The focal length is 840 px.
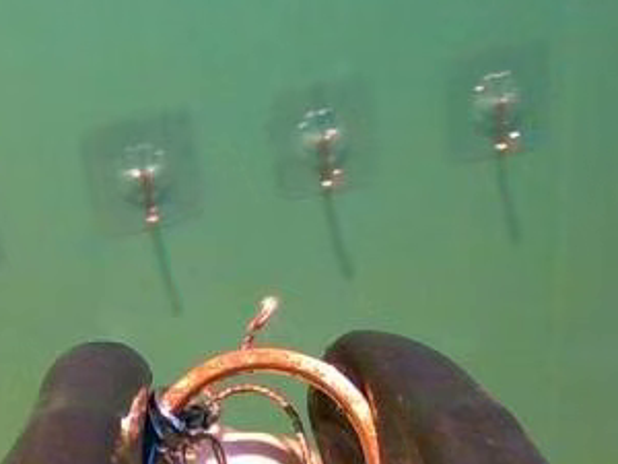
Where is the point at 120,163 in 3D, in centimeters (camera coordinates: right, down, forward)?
(-8.6, -3.1, 37.8)

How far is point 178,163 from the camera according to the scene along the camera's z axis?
0.39 m

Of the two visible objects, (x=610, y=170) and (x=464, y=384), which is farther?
(x=610, y=170)

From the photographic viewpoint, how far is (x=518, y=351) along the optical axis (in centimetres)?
47.3

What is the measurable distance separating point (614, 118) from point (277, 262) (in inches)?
7.12

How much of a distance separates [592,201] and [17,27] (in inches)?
11.62

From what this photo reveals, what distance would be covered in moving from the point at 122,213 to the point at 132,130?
0.04 metres

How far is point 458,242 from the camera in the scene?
1.446 feet

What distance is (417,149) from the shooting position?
41.9cm

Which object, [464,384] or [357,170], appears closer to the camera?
[464,384]

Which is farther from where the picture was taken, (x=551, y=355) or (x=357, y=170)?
(x=551, y=355)

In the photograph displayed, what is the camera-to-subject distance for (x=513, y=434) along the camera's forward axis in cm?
7.4

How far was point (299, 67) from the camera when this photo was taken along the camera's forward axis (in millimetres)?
390

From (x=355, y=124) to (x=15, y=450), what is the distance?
13.58 inches

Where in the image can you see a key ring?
(258, 462)

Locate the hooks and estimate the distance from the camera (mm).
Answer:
(147, 182), 385 mm

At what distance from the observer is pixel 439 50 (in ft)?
1.34

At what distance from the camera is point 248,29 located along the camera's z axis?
1.241 feet

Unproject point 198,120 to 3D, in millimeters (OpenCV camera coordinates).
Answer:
(-50, -50, 384)
